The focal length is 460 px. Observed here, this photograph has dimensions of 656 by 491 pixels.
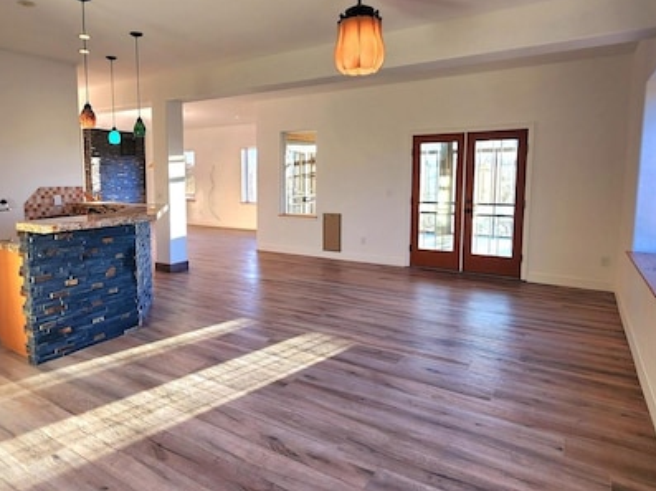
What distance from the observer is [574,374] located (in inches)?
140

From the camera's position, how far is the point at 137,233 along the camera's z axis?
13.6 feet

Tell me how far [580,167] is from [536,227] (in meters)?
0.88

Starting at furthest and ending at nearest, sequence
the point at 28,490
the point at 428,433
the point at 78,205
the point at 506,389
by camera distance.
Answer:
the point at 78,205
the point at 506,389
the point at 428,433
the point at 28,490

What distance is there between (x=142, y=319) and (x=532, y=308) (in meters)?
4.00

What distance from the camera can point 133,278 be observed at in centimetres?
403

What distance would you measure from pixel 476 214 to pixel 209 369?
182 inches

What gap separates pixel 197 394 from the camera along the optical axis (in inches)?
117

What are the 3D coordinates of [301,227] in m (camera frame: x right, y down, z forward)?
(-0.51, -0.34, 8.06)

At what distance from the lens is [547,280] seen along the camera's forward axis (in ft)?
20.8

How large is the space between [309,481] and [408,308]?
9.87 feet

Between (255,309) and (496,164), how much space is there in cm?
389

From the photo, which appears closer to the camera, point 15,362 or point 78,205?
point 15,362

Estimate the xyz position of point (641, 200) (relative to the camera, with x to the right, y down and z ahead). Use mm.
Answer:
(2672, -401, 4311)

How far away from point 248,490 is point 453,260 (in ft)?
17.3

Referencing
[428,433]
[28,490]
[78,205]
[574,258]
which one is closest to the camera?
[28,490]

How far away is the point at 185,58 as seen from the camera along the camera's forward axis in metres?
5.23

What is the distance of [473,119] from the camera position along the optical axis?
21.3 feet

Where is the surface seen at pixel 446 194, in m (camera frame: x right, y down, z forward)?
(1.66, -0.76, 6.86)

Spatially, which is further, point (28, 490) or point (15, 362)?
point (15, 362)

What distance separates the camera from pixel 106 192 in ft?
32.2

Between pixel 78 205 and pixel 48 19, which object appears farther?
pixel 78 205

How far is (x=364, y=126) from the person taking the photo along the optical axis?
726 centimetres
